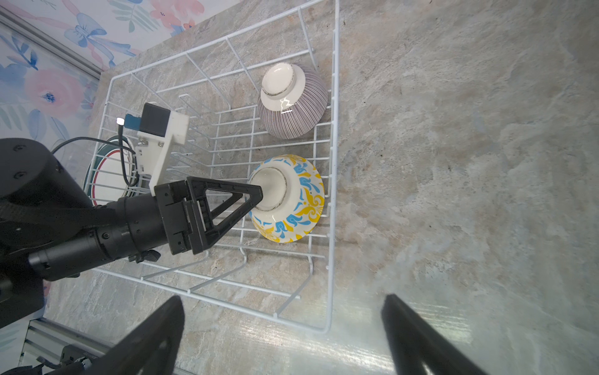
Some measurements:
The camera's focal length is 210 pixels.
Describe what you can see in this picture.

A black robot arm with a gripper reaches over a white wire rack holding two upside-down patterned bowls, on a mottled grey-brown surface with floral fabric or paper at the upper left.

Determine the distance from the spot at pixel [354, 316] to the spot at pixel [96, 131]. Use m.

0.819 m

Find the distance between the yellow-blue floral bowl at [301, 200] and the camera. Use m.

0.244 m

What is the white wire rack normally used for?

Holding and drying dishes

